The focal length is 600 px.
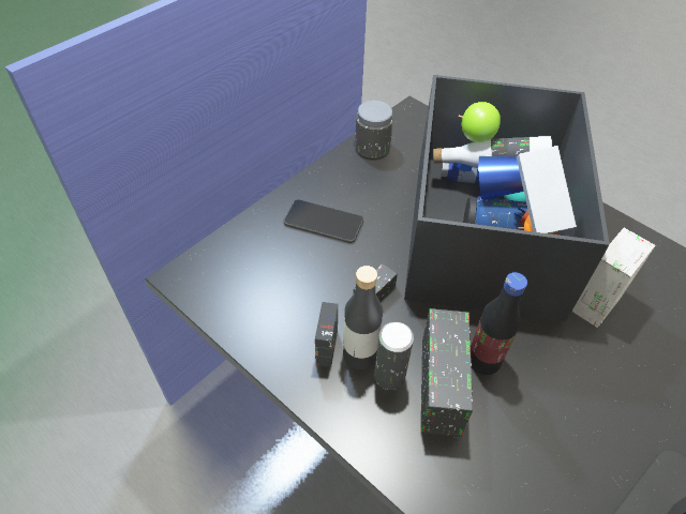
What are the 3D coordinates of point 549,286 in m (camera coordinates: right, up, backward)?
(0.355, -0.051, -1.016)

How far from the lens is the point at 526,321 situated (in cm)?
108.5

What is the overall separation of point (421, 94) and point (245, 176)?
5.162ft

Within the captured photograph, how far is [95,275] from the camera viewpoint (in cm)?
210.1

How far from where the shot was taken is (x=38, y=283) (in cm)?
207.7

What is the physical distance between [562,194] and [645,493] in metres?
0.483

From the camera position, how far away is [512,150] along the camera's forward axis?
1.168 meters

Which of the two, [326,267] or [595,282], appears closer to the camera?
[595,282]

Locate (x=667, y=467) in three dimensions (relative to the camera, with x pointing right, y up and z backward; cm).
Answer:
(50.2, -32.6, -90.9)

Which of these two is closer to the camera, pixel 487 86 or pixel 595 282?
pixel 595 282

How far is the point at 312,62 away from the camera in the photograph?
4.640 feet

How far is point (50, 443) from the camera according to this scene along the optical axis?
5.659 ft

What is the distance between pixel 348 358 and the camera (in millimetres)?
1004

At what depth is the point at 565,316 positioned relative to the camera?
1.074 m

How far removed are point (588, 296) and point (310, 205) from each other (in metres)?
0.572

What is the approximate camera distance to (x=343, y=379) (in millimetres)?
1006

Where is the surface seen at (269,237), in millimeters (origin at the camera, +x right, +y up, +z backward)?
(-147, 40, -1202)

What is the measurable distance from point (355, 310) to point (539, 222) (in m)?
0.357

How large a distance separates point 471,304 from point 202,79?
684 mm

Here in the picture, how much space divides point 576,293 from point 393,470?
43.3 centimetres
